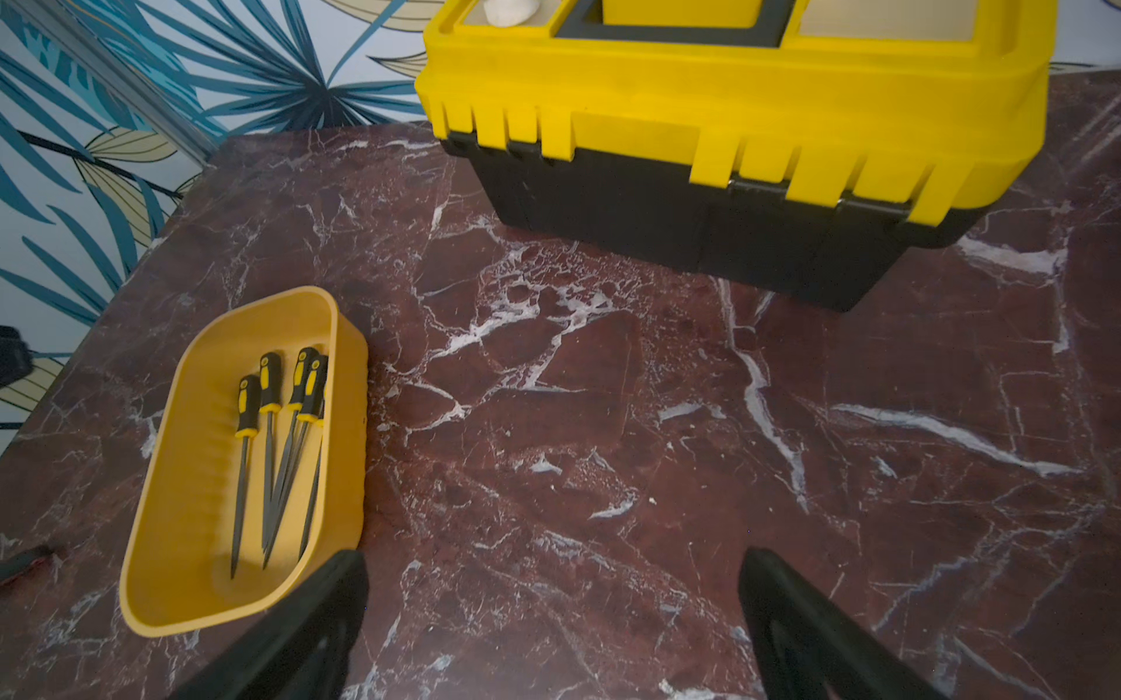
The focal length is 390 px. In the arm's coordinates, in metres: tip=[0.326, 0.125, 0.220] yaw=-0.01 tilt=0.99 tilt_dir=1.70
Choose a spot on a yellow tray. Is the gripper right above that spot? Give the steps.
Yellow tray: at (181, 594)
Going straight down, the gripper lands at: (615, 578)
Offset right in the image ~ -0.323 m
Offset up in the image ~ -0.012 m
Image right, in the arm's axes = (cos(yaw), sin(yaw)) = (cos(-0.01), sin(-0.01)) = (1.000, -0.010)
Image up, in the arm's axes = (-sin(yaw), cos(yaw)) = (0.010, 1.000)
Move = offset right * image right + offset up * image up = -0.323 * (1.000, -0.010) + (-0.012) * (0.010, 1.000) = (-0.323, -0.009) m
Goal = tip + move = (0.326, 0.125) + (-0.323, -0.009) = (0.003, 0.116) m
Length of the move = sqrt((-0.323)**2 + (-0.009)**2) = 0.323 m
Lined up (within 0.02 m)? 0.323 >= 0.02, so no
